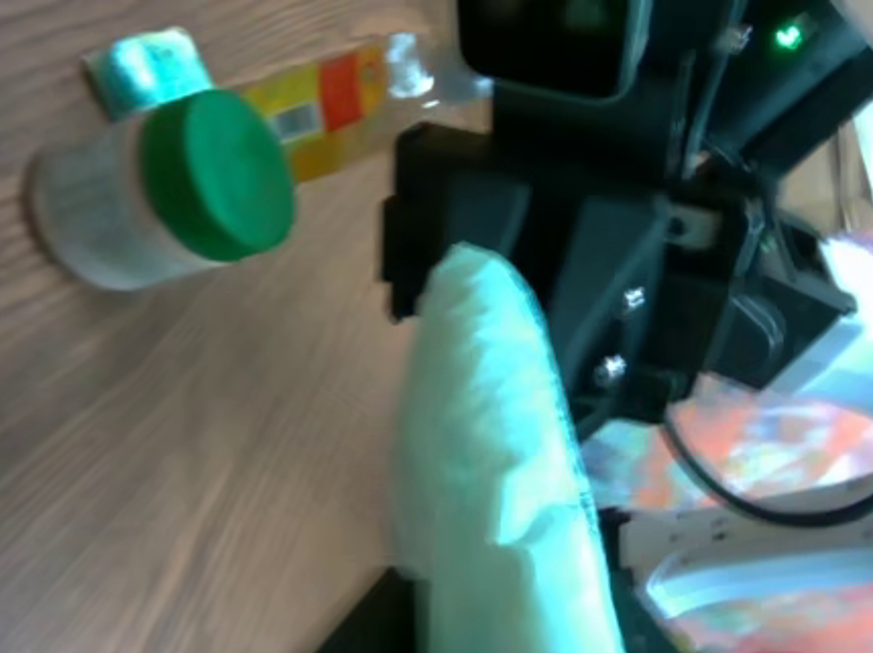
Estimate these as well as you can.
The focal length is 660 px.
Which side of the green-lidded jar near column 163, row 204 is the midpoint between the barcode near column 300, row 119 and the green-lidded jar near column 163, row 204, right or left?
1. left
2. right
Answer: 2.
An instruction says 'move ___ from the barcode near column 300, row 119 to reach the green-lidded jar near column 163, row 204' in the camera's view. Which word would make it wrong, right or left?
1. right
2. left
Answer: 1.
